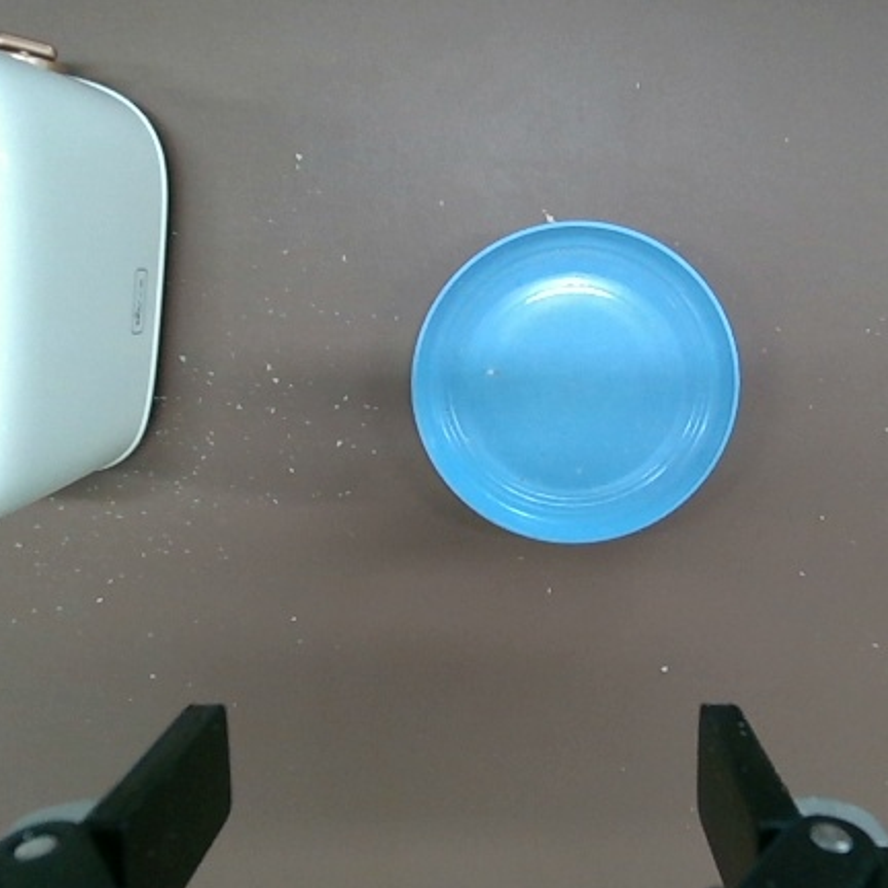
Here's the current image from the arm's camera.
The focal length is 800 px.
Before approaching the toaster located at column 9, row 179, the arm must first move 20.1 cm left and 14.7 cm up.
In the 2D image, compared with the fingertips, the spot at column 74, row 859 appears lower.
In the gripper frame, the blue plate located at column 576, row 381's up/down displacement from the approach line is 5.7 cm up.
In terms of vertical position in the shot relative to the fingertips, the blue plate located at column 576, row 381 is further up.
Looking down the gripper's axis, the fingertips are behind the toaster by 17.6 cm.
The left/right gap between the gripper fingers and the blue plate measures 4.7 cm right.
